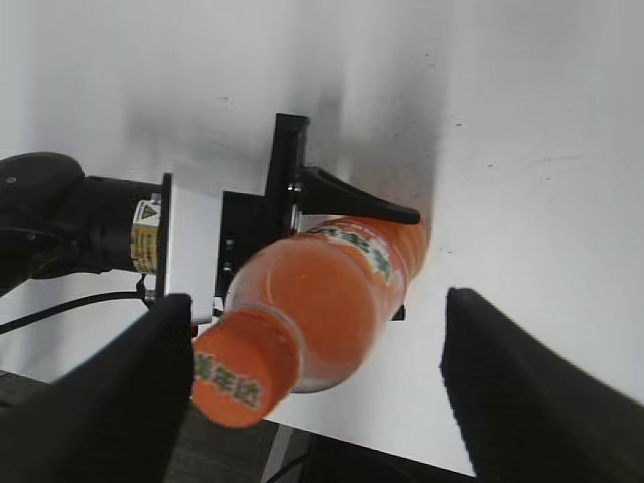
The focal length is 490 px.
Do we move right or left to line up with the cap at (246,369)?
left
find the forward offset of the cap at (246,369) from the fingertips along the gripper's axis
roughly 0.6 cm
